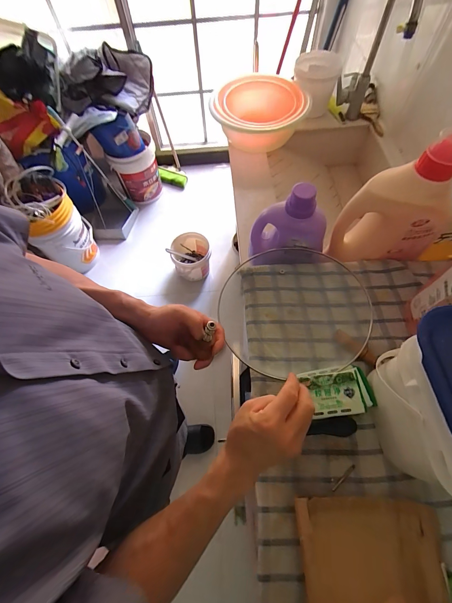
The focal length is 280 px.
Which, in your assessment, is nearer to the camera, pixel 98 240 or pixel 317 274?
pixel 317 274

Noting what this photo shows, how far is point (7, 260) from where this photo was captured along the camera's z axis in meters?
0.268

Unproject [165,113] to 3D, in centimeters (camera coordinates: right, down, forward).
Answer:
(-39.3, -122.7, 182.6)

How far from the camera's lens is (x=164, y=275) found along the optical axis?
193.8 centimetres

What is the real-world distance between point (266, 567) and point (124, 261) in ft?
5.768

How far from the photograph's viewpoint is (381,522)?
0.383 meters

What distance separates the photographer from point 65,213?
1.393 m

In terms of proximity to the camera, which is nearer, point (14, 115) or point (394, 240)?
point (394, 240)

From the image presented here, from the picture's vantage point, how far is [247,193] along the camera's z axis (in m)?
0.920

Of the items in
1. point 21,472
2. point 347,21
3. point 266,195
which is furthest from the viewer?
point 347,21

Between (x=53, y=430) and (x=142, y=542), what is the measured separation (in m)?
0.225

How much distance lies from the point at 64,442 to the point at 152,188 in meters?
1.893

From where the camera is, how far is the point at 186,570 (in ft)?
1.078

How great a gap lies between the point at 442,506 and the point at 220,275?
140.5 centimetres

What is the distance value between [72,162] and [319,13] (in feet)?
5.343

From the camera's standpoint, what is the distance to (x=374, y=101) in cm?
109.6

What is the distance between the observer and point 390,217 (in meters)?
0.524

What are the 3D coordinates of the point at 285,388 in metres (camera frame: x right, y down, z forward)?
(0.075, 0.110, 0.353)

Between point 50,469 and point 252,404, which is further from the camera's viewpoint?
point 252,404

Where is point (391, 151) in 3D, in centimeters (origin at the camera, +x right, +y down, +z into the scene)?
(64.6, -58.4, 108.8)

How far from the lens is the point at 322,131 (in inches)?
40.75

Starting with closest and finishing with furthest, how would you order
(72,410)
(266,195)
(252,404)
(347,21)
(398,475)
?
(72,410), (252,404), (398,475), (266,195), (347,21)

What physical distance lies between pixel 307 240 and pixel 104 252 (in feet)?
5.115
